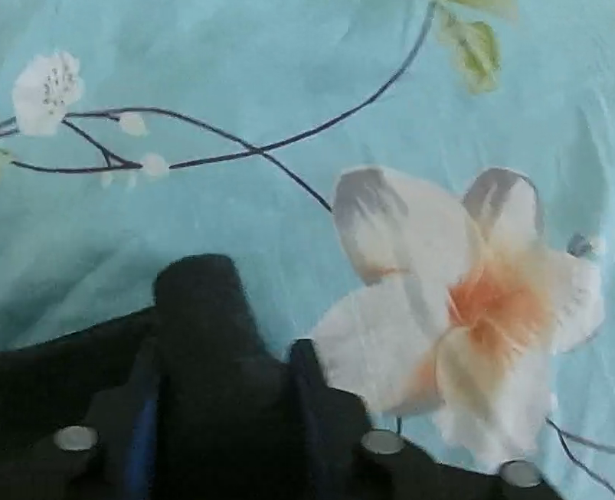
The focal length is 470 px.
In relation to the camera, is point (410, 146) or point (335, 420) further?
point (410, 146)

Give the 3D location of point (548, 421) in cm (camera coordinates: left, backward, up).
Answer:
(-8.4, -13.8, -5.8)

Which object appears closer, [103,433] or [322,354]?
[103,433]

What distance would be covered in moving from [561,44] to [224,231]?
6.21 inches

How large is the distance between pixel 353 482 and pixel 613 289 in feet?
0.427

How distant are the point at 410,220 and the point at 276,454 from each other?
0.082 metres

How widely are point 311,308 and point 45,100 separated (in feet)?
0.389

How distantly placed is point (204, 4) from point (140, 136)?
57mm

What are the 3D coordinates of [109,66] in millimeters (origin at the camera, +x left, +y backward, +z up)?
(69, -147, 65)

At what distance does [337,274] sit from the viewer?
140mm

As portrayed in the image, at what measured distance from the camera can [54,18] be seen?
15.0cm

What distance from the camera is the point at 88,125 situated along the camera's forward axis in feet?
0.471

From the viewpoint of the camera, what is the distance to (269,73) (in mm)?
150

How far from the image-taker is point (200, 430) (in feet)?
0.311

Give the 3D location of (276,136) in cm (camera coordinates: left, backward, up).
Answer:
(0.9, -14.6, 3.6)

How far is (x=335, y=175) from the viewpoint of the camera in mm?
145

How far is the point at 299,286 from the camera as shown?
0.453 feet

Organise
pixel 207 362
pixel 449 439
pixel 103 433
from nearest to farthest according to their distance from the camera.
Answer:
pixel 103 433, pixel 207 362, pixel 449 439

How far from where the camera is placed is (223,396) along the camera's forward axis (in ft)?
0.329

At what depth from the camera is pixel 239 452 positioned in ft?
0.307

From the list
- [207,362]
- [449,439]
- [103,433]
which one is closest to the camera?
[103,433]

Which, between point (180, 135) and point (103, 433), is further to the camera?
point (180, 135)

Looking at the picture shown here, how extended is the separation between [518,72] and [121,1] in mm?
155
